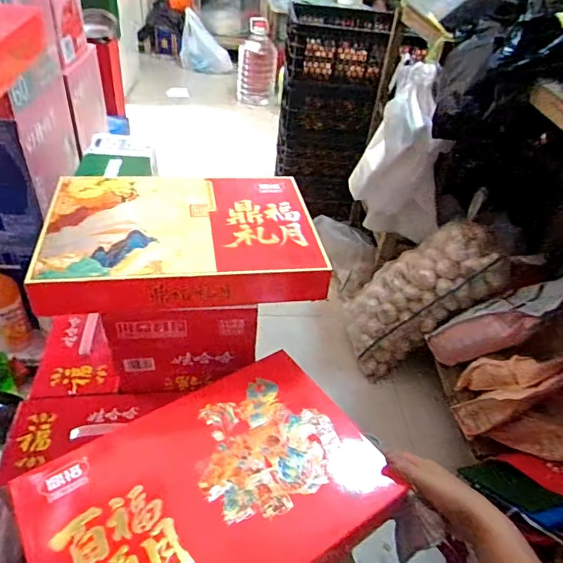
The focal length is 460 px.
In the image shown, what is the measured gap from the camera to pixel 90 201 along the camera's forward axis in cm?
69.2

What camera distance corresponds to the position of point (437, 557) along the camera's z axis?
525mm

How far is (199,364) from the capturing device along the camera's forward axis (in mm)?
687

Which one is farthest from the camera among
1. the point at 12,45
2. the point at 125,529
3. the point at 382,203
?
the point at 382,203

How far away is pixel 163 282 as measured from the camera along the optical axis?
1.917 feet

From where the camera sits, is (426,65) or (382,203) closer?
(426,65)

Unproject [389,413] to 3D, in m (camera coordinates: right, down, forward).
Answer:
(0.315, 0.386, 1.355)

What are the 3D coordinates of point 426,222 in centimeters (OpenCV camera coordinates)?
(40.9, -16.6, 130.5)

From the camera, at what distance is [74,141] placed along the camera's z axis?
112.8 cm

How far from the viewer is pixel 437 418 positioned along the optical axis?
1.283 meters

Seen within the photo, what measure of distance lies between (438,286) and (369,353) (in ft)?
0.930

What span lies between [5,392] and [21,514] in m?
0.608

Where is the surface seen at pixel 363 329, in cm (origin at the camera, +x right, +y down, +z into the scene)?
(23.0, 13.4, 129.3)

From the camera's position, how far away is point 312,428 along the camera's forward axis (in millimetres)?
589

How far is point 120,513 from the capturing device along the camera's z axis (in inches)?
19.73

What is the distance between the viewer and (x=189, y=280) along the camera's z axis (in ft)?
1.919

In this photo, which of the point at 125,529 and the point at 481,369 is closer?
the point at 125,529

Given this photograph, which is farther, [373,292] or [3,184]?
[373,292]

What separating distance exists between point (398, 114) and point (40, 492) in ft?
3.346

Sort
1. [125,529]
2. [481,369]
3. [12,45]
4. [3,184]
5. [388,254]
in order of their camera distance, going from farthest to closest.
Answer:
1. [388,254]
2. [481,369]
3. [3,184]
4. [12,45]
5. [125,529]

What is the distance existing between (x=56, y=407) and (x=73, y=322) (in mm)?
183

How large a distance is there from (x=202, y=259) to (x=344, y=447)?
297 mm

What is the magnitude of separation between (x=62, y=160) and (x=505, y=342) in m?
1.102
